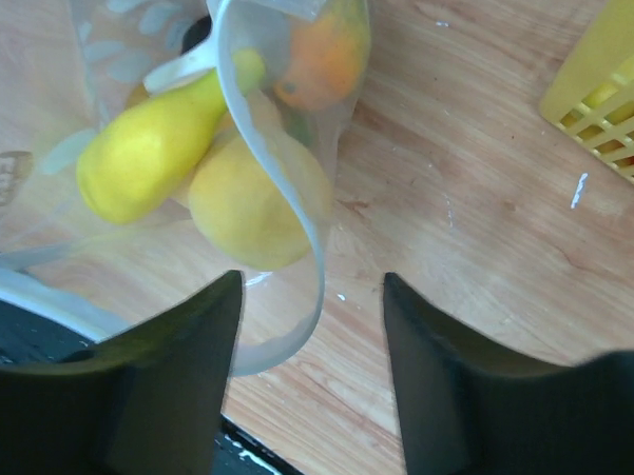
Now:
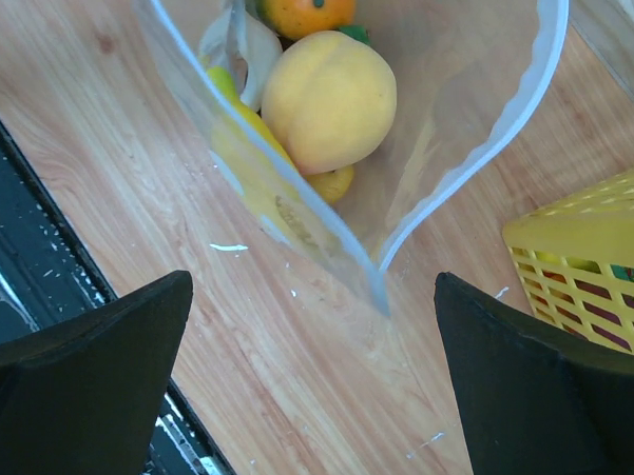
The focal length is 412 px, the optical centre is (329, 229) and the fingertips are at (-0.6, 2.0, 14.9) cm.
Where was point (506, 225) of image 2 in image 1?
[541, 102]
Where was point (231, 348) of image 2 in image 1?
[305, 385]
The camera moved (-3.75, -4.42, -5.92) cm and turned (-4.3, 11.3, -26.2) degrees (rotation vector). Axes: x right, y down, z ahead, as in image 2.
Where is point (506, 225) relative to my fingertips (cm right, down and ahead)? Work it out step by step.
Same point in image 1: (541, 102)
Lens distortion: small
Without the rotation = (541, 102) rotated by (4.3, -11.3, 26.2) degrees = (489, 164)
Parallax in y = 164 - 225 = -61 px
Pixels from centre = 164 - 229 = -65 px
Depth = (focal length * move down - pixels from centre * move ahead) / parallax = (412 * (-4.42) - (-65) * (-5.92)) / (-61) = (-1821.04 - 384.8) / (-61) = -2205.84 / (-61) = 36.2 cm
Right of the camera: about 15.7 cm
Down from the camera: about -0.3 cm
Offset = (right, down, depth) - fingertips = (15.7, -0.3, 36.2) - (-0.6, 2.0, 14.9) = (16.3, -2.3, 21.3) cm
Is that point where the fingertips would close? no
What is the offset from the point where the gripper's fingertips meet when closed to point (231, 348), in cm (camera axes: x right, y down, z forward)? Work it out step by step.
Same point in image 1: (305, 385)
Lens distortion: small
Without the rotation = (305, 385) rotated by (4.3, -11.3, 26.2) degrees = (164, 312)
Parallax in x = 164 - 231 = -67 px
Pixels from centre = 164 - 329 = -165 px
Depth = (focal length * move right - pixels from centre * move ahead) / parallax = (412 * (-3.75) - (-165) * (-5.92)) / (-67) = (-1545 - 976.8) / (-67) = -2521.8 / (-67) = 37.6 cm
Right of the camera = (x - centre x) * depth / focal length = (231 - 329) * 37.6 / 412 = -8.9 cm
Down from the camera = (y - centre y) * depth / focal length = (348 - 229) * 37.6 / 412 = 10.9 cm
Offset = (right, down, depth) - fingertips = (-8.9, 10.9, 37.6) - (-0.6, 2.0, 14.9) = (-8.3, 8.9, 22.7) cm
Is that point where the fingertips would close? no
